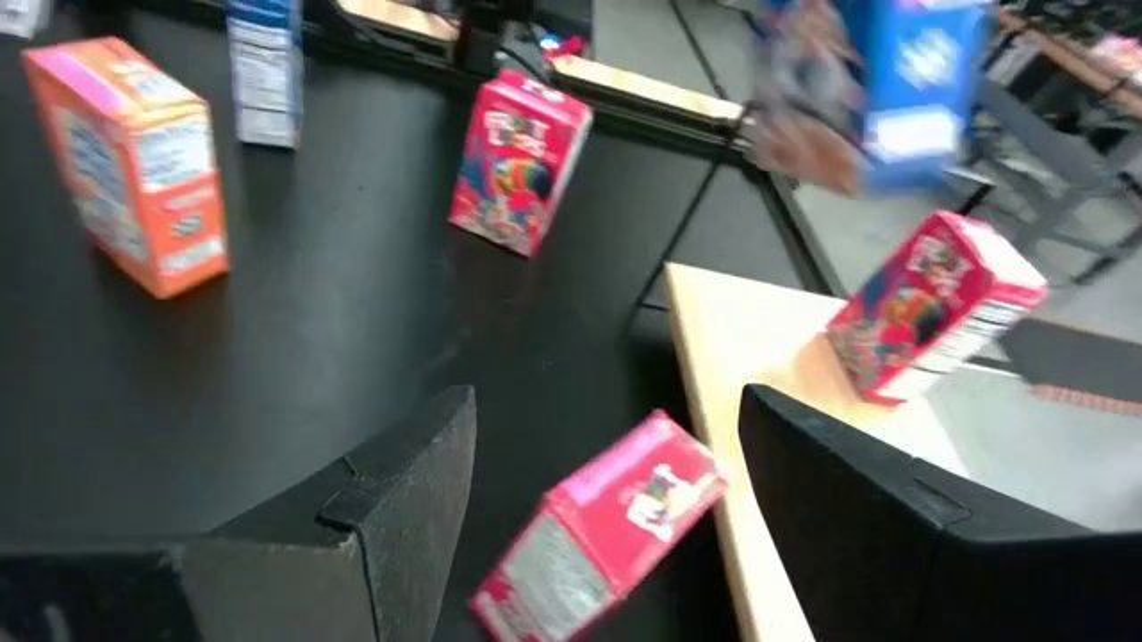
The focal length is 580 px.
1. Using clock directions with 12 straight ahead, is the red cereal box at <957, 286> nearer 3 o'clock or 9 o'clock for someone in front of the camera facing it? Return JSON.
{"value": "9 o'clock"}
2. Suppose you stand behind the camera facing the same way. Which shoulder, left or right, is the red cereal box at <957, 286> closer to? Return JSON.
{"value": "right"}
